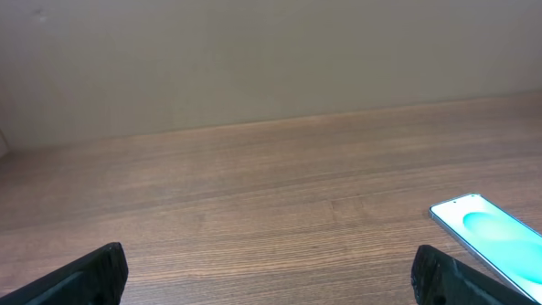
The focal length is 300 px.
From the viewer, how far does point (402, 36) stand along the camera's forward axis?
0.556 m

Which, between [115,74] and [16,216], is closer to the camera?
[16,216]

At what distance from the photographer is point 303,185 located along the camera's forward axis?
0.411m

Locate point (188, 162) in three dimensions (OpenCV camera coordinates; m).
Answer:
(-0.139, 0.016, 0.504)

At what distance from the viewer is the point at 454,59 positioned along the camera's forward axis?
0.580 meters

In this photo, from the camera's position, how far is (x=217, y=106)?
0.613 meters

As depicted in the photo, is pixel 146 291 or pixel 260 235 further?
pixel 260 235

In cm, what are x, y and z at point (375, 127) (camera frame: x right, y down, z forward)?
(19.3, -4.7, 54.7)

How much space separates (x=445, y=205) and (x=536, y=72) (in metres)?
0.483

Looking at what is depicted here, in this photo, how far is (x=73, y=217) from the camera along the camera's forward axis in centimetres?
40.1

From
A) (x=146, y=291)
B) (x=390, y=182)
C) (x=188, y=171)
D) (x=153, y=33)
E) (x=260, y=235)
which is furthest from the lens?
(x=153, y=33)

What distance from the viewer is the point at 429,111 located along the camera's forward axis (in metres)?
0.582

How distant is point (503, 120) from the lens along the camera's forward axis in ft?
1.697

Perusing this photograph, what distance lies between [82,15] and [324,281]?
579mm

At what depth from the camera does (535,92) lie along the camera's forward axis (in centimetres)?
60.8

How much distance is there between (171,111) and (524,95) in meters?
0.733

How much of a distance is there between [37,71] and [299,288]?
61.8 cm

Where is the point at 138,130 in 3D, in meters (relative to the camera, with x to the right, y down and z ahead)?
(-0.281, -0.047, 0.631)

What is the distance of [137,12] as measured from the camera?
0.522 metres

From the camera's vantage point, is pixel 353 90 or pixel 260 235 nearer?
pixel 260 235

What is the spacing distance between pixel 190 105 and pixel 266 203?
31.9cm

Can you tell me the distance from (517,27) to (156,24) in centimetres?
67.5

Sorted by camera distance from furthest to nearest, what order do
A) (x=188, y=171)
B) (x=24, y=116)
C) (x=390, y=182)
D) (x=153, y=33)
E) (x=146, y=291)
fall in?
(x=24, y=116) → (x=153, y=33) → (x=188, y=171) → (x=390, y=182) → (x=146, y=291)
